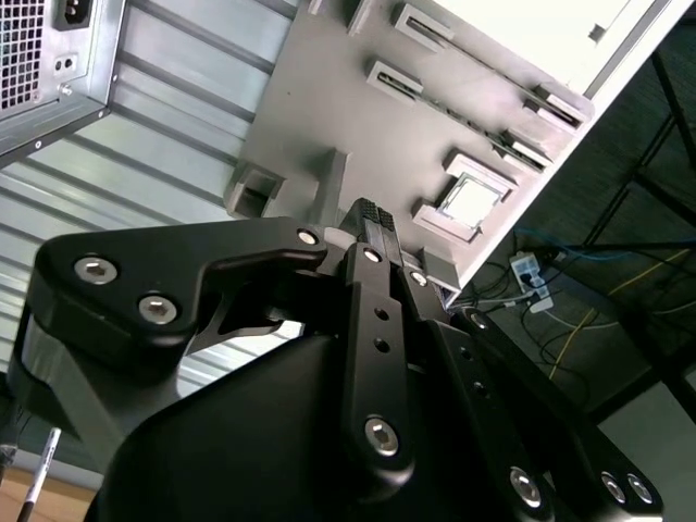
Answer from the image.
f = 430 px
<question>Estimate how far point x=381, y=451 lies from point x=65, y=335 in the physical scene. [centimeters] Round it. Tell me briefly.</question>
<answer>Between point x=65, y=335 and point x=381, y=451, the distance is 5 cm.</answer>
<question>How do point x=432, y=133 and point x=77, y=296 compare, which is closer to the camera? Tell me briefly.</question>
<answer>Checking point x=432, y=133 against point x=77, y=296, the one with less depth is point x=77, y=296.</answer>
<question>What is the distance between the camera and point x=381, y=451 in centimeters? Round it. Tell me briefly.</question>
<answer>In camera coordinates, point x=381, y=451 has a depth of 6 cm.</answer>
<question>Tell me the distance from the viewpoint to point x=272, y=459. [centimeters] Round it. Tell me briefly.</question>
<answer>The estimated depth of point x=272, y=459 from the camera is 6 cm.</answer>
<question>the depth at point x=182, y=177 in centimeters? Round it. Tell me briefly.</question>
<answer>From where the picture was taken, point x=182, y=177 is about 35 cm away.</answer>
